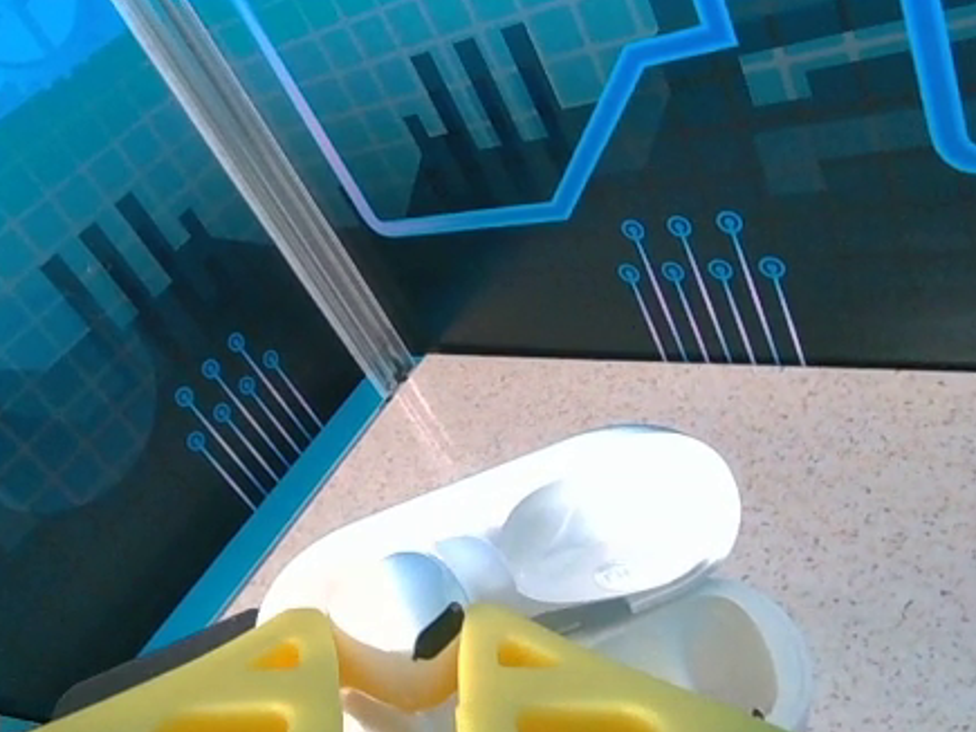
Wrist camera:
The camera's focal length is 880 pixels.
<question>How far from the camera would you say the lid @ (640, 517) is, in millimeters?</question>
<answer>108 mm</answer>
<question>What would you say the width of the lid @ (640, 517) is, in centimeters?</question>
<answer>2.0 cm</answer>
